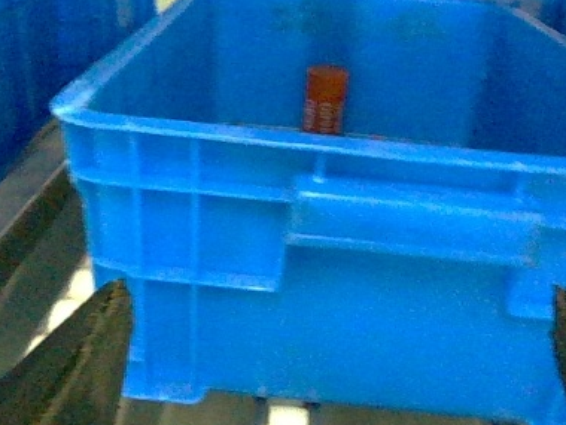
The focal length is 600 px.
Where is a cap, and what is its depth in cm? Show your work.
Pixel: (325, 99)
Endpoints: (306, 97), (344, 101)
Apparent size = sqrt((344 - 306)**2 + (101 - 97)**2) = 38 px
Physical size ~ 4.1 cm
Distance = focal length * physical size / apparent size = 600 * 4.1 / 38 = 64.7 cm
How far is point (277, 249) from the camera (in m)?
0.271
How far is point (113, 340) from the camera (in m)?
0.090
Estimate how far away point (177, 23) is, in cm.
46.0
